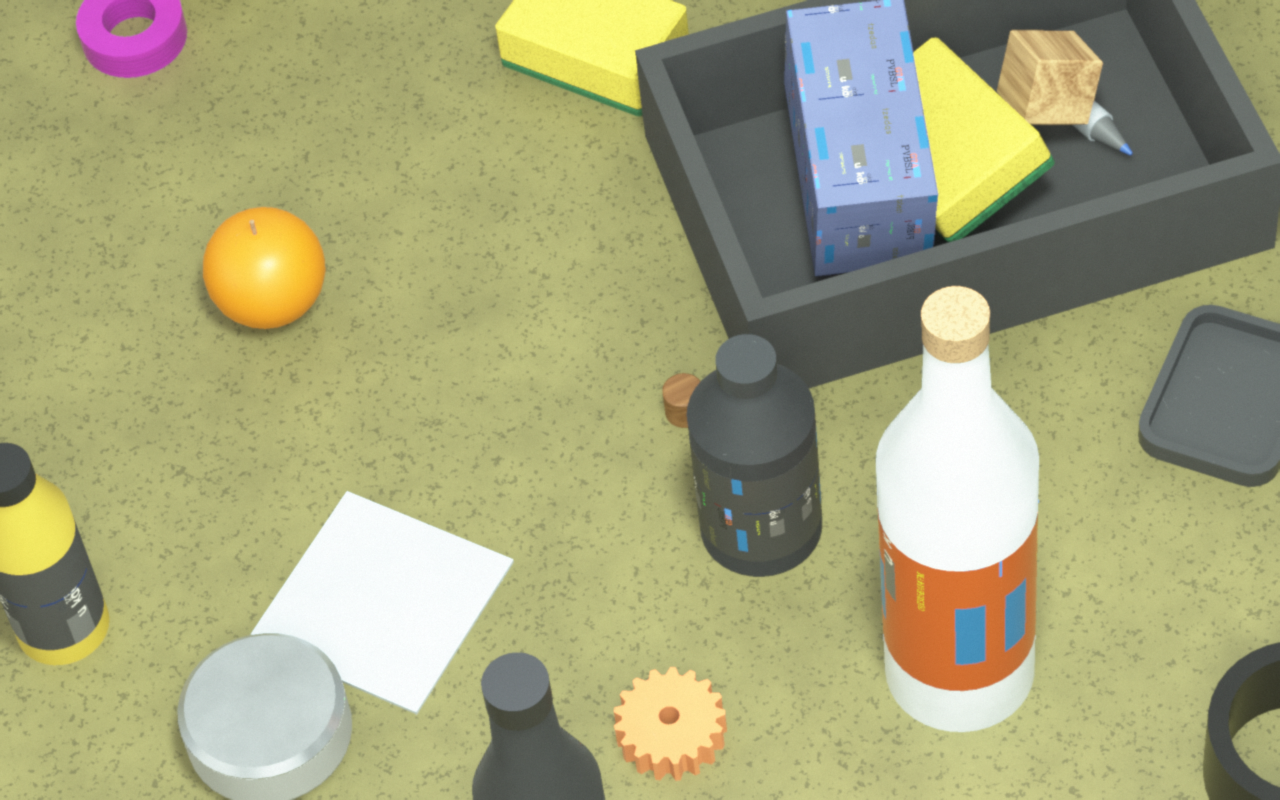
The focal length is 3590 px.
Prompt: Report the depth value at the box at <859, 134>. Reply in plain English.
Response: I'd say 1.9 metres.

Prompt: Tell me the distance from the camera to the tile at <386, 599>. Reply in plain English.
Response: About 1.9 metres.

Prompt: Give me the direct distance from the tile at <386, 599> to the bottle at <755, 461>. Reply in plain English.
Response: roughly 0.2 metres

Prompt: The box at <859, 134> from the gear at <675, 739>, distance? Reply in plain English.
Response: About 0.3 metres apart.

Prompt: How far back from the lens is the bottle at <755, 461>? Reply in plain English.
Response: That's 1.8 metres.

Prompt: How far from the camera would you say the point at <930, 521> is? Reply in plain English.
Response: The point at <930, 521> sits about 1.7 metres away.

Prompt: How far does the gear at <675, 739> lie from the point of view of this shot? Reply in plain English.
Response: 1.8 metres or so.

